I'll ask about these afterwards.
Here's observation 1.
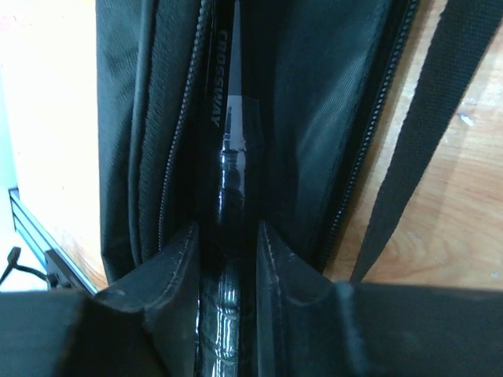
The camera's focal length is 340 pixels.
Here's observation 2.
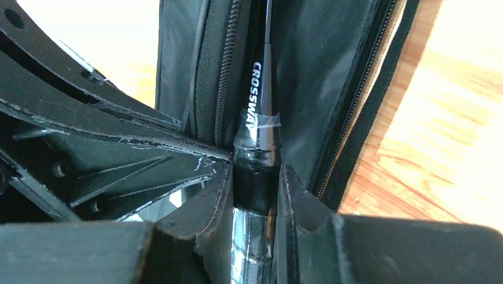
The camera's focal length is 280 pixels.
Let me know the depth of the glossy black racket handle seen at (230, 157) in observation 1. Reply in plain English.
I'd estimate 11.8cm.
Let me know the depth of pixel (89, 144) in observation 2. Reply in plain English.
About 12.1cm.
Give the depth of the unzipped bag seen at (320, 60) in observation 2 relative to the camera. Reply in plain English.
Looks like 14.7cm.
